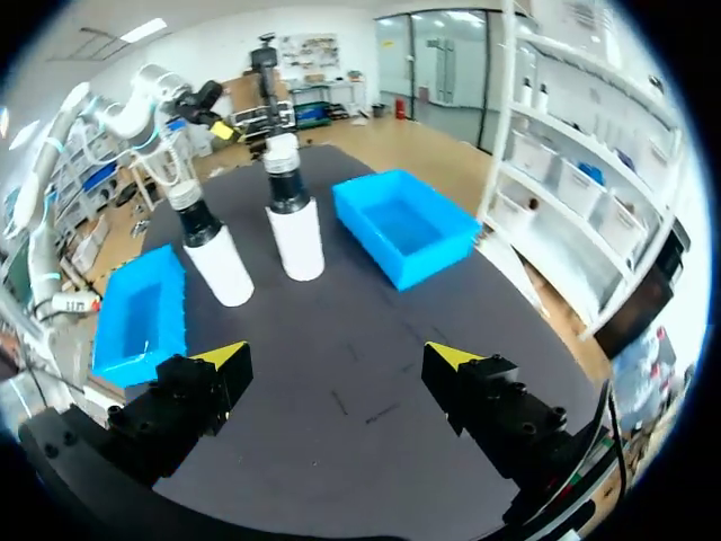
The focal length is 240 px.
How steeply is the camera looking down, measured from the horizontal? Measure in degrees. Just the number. 49
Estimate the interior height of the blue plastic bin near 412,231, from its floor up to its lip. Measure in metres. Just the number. 0.068
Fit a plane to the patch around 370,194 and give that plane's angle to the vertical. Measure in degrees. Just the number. 6
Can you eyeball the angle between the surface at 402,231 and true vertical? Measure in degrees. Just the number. 89
